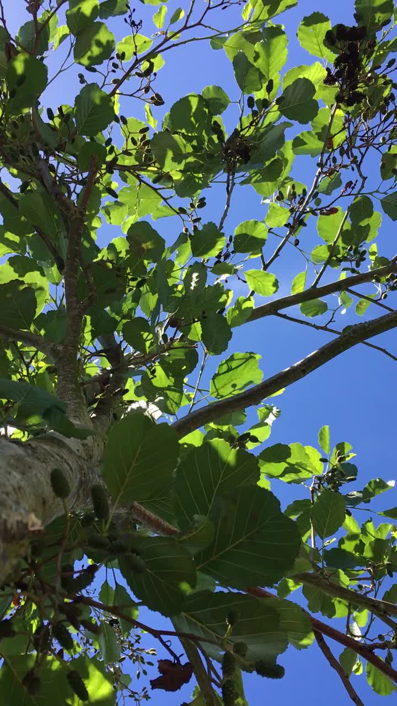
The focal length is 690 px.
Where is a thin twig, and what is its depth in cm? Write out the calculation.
Location: (331, 251)
Edges: (314, 287), (347, 211)
Size in pixels = sqrt((347 - 314)^2 + (287 - 211)^2) = 83 px
Real size ≈ 11.1 cm
Depth = focal length * real size / size in pixels = 690 * 11.1 / 83 = 92.3 cm
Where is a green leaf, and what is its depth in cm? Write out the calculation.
Location: (246, 627)
Edges: (183, 608), (285, 637)
Size in pixels = sqrt((285 - 183)^2 + (637 - 608)^2) = 106 px
Real size ≈ 7.0 cm
Depth = focal length * real size / size in pixels = 690 * 7.0 / 106 = 45.6 cm
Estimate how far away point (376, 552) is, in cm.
81.6
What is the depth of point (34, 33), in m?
0.894
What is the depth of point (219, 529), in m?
0.455
